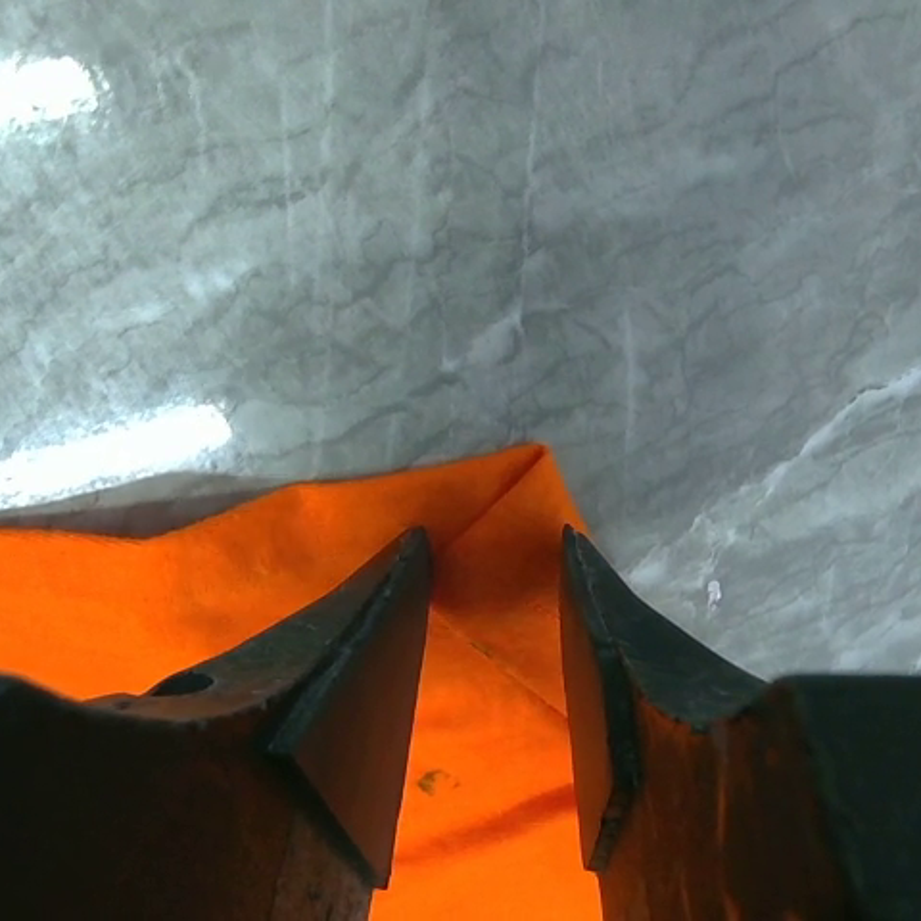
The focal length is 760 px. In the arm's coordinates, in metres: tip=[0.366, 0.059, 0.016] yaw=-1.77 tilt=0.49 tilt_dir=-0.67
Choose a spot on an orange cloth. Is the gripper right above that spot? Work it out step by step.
Orange cloth: pixel (87, 614)
Where the gripper would land: (487, 540)
Error right in the image ≈ -0.076 m
Error up in the image ≈ -0.004 m
Image right, in the arm's axes = (cos(yaw), sin(yaw)) = (cos(-1.77), sin(-1.77)) = (-0.198, -0.980)
Image up, in the arm's axes = (-sin(yaw), cos(yaw)) = (0.980, -0.198)
Move = error right × image right + error up × image up = -0.076 × (-0.198, -0.980) + (-0.004) × (0.980, -0.198) = (0.011, 0.075) m
New position = tip + move = (0.366, 0.059) + (0.011, 0.075) = (0.377, 0.134) m
Length of the move = √(0.011² + 0.075²) = 0.076 m
Lined up (within 0.02 m)? 0.076 ≥ 0.02, so no
